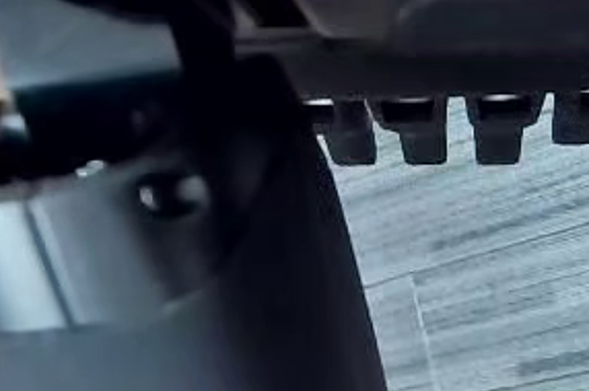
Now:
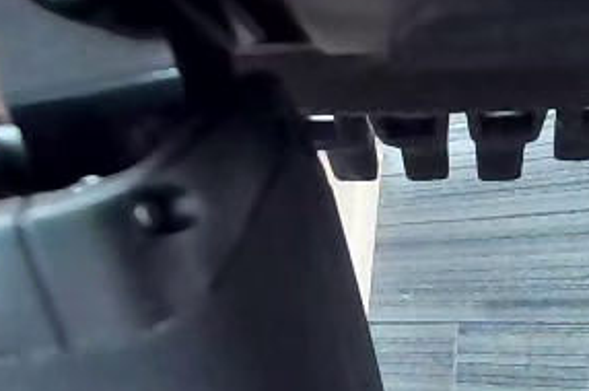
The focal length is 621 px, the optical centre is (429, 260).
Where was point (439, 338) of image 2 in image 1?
[397, 295]
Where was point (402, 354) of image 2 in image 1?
hidden
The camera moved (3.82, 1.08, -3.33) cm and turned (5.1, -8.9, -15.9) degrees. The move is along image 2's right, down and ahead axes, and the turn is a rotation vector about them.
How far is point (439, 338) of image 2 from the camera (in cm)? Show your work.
Match in image 1: (397, 295)
Lens distortion: small
With the camera's turn undone = (397, 295) rotated by (-5.1, 8.9, 15.9) degrees = (476, 354)
Shift in x = 476 - 439 = 37 px
Pixels from centre = 476 - 429 = 47 px
Depth = (focal length * move right - pixels from centre * move ahead) / shift = (621 * 3.82 - 47 * (-3.33)) / 37 = (2372.22 - (-156.51)) / 37 = 2528.73 / 37 = 68.3 cm
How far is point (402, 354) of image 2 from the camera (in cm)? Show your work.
Match in image 1: hidden, so can't triangulate
Depth: about 71.1 cm
